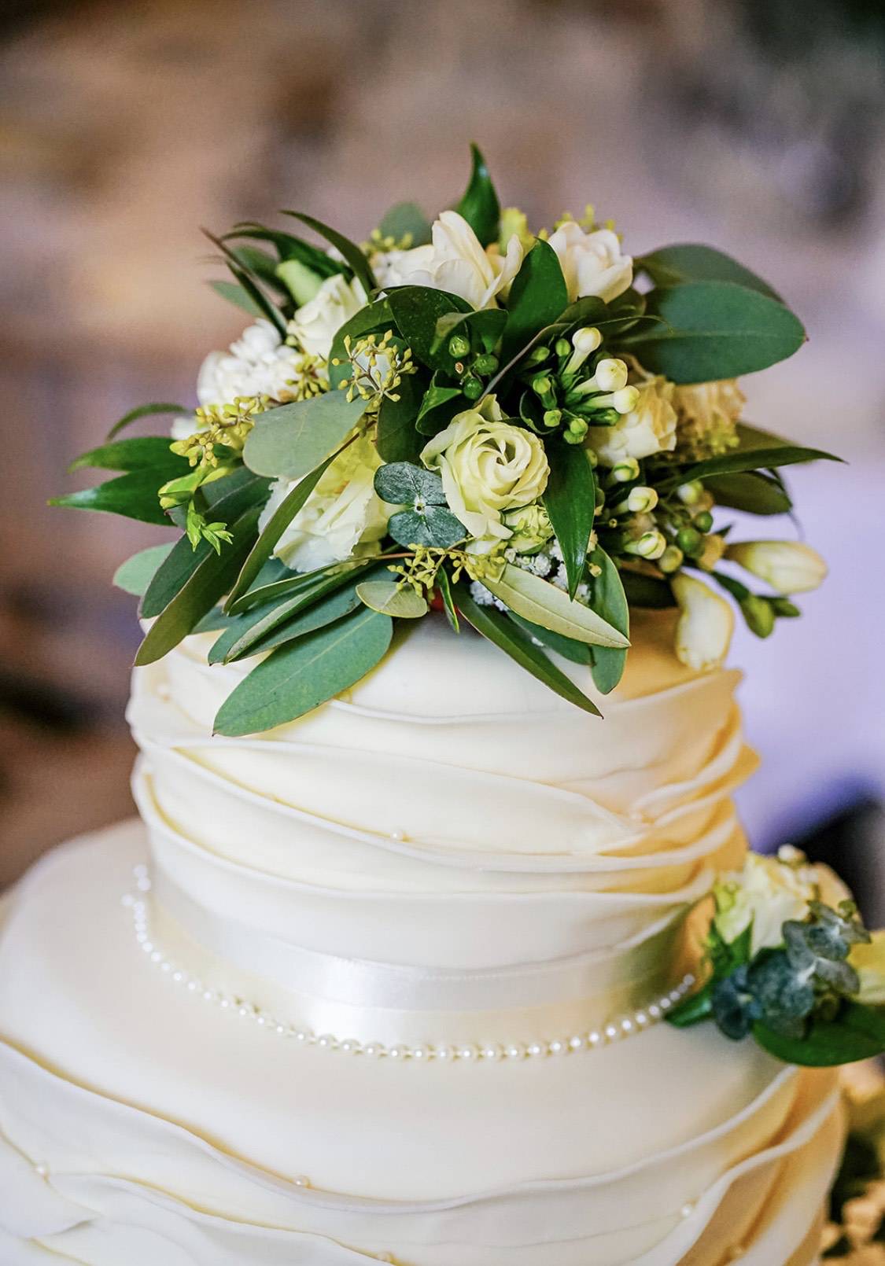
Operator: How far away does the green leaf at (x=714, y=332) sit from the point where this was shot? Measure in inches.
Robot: About 20.3 in.
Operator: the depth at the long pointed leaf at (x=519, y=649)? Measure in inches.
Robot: About 18.4 in.
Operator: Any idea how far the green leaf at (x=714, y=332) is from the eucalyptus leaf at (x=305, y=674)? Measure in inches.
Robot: About 6.6 in.
